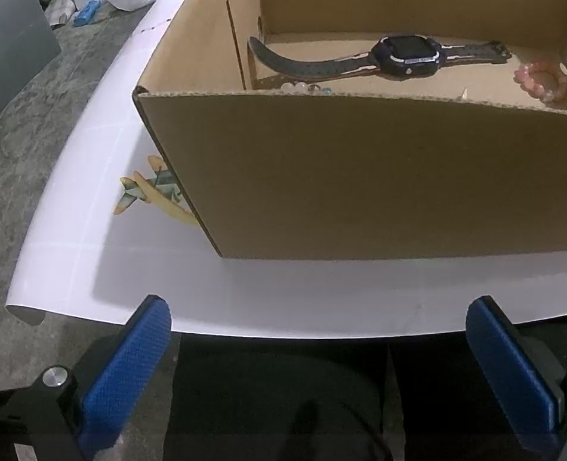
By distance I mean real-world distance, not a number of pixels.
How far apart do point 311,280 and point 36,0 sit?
1.521 meters

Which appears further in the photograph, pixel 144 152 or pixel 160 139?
pixel 144 152

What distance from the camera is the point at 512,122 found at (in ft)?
0.305

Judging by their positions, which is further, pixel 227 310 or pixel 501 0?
pixel 501 0

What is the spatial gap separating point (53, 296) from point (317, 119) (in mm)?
194

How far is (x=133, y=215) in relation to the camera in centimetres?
21.3

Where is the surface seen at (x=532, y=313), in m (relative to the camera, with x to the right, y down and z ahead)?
(0.131, 0.047, 0.159)

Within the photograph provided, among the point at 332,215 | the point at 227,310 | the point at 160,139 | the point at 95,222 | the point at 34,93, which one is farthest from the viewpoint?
the point at 34,93

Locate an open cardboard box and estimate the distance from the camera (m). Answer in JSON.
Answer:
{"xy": [434, 181], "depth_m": 0.124}

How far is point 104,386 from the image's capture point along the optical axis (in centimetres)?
6.9

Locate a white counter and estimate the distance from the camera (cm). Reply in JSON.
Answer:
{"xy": [147, 277], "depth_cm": 19.3}

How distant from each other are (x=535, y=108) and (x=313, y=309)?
132mm

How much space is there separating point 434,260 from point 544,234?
0.063 metres

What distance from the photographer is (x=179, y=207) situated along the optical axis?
8.35 inches

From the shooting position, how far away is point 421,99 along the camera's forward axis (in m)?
0.091

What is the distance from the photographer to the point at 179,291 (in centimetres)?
18.8

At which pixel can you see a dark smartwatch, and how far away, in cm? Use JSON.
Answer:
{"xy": [401, 57], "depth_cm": 24.5}

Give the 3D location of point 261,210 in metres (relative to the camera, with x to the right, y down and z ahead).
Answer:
(-0.009, -0.008, 0.148)

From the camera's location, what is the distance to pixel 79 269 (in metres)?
0.200

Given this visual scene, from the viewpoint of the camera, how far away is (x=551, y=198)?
0.414ft

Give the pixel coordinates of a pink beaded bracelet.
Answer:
(542, 83)
